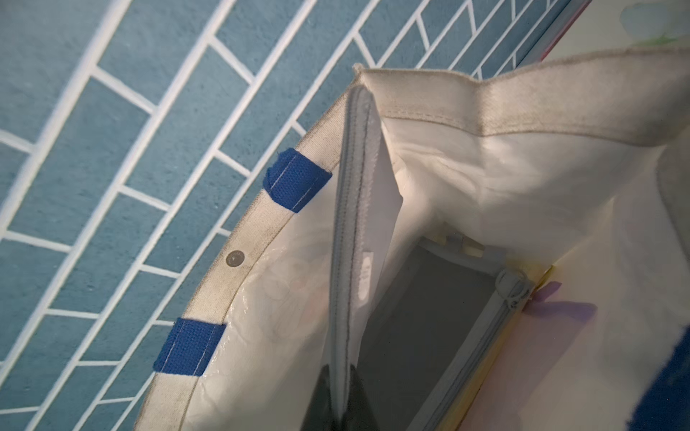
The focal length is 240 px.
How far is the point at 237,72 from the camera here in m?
0.184

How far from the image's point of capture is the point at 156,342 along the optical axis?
10.80 inches

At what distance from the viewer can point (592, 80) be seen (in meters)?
0.083

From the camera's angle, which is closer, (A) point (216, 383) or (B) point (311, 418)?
(B) point (311, 418)

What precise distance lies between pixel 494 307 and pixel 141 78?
305 mm

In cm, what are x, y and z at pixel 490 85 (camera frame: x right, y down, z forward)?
(6.2, -5.4, 9.8)

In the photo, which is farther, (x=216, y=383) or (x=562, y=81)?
(x=216, y=383)

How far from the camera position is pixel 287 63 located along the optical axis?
19.7cm

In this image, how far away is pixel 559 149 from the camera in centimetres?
10.4

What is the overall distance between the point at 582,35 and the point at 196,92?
45.3cm

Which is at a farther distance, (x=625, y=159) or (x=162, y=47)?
(x=162, y=47)

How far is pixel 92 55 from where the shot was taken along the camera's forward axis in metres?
0.144

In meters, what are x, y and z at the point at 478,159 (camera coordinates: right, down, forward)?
(0.076, -0.035, 0.130)

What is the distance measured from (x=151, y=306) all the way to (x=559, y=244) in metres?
0.357

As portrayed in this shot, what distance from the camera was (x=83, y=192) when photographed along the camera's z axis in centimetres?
17.5

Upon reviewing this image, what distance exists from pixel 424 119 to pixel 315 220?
101 millimetres

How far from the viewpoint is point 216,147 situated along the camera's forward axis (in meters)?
0.203

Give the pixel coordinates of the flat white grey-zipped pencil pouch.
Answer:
[350, 223]
